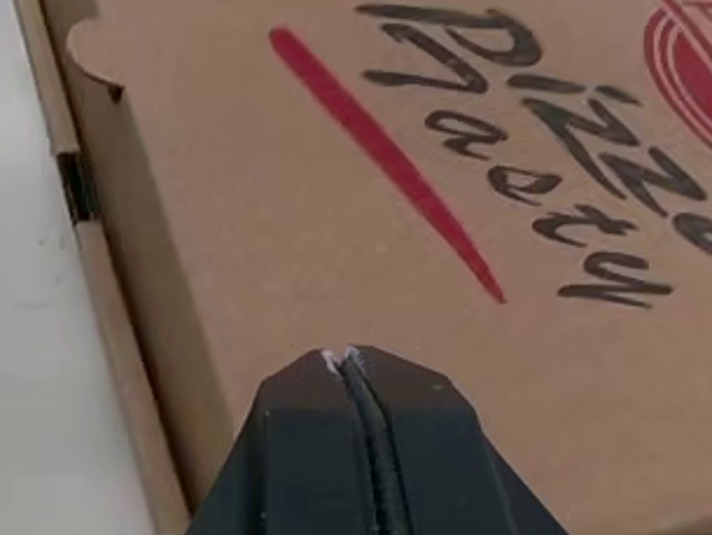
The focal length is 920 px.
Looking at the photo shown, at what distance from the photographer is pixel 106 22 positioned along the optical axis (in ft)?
0.479

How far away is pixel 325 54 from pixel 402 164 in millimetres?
26

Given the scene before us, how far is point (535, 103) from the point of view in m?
0.155

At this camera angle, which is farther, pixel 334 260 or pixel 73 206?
pixel 73 206

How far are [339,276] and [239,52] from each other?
47 mm

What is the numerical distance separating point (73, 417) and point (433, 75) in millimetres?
96

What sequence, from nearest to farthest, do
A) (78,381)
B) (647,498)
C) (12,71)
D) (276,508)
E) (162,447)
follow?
(276,508)
(647,498)
(162,447)
(78,381)
(12,71)

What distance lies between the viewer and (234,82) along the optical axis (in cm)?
14.2

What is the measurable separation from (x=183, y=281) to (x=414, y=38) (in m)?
0.067

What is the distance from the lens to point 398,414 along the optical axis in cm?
7.4

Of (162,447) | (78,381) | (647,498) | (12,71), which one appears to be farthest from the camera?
(12,71)

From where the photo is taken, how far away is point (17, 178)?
0.718ft

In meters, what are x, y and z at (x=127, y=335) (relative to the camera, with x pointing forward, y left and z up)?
(0.160, 0.041, -0.012)

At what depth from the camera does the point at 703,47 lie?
18.3 centimetres

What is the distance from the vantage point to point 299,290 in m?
0.118

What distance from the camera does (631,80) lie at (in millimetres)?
168

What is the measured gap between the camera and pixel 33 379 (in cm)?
18.4

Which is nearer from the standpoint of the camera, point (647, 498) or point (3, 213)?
point (647, 498)

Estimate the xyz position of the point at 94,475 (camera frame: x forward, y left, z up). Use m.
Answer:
(0.172, 0.050, -0.040)

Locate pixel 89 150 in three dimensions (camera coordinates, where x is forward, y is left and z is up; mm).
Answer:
(172, 51, 22)

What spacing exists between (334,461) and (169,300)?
64 millimetres

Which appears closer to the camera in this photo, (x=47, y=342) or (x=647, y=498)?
(x=647, y=498)

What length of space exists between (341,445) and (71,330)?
0.442 feet
